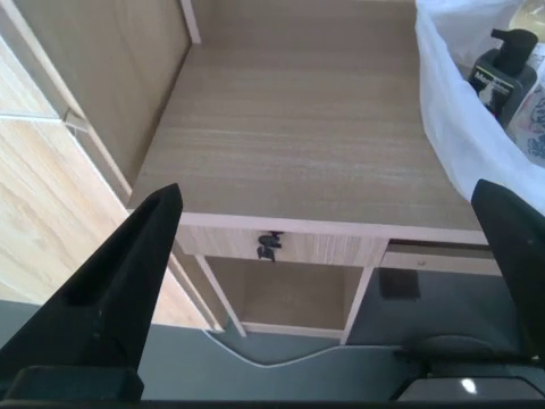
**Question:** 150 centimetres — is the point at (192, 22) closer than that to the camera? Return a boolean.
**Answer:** True

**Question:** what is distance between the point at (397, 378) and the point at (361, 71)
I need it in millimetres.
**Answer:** Approximately 813 millimetres

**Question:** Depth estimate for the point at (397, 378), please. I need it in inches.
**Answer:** Approximately 39.1 inches

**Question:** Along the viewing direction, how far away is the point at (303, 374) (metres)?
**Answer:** Approximately 1.010 metres

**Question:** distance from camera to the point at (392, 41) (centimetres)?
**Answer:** Approximately 62.3 centimetres

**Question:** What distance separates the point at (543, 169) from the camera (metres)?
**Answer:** Approximately 0.331 metres

